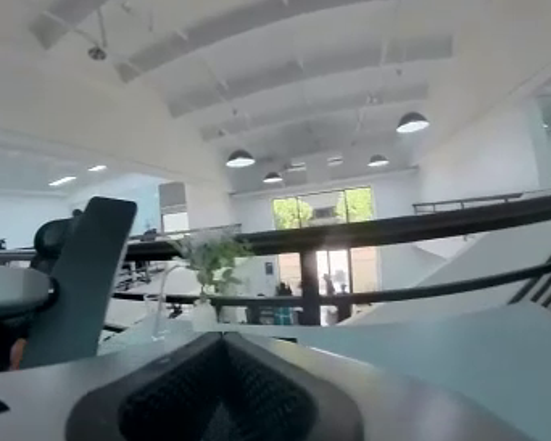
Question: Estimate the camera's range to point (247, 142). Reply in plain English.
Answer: About 582 centimeters.

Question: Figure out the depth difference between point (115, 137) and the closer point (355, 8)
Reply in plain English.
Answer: Approximately 77 centimeters.

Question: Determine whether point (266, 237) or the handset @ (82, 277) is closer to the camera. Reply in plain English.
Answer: The handset @ (82, 277) is closest.

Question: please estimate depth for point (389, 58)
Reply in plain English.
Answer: Roughly 354 centimeters.

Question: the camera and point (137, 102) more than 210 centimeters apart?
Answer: Yes.

